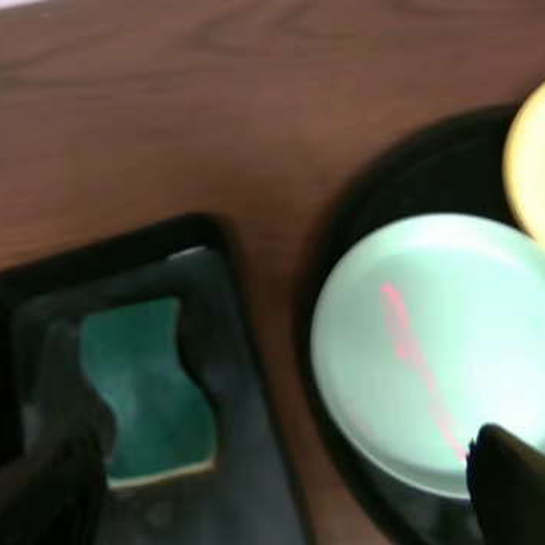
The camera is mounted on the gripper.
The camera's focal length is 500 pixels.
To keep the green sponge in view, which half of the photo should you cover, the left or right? right
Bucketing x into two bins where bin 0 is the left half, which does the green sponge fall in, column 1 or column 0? column 0
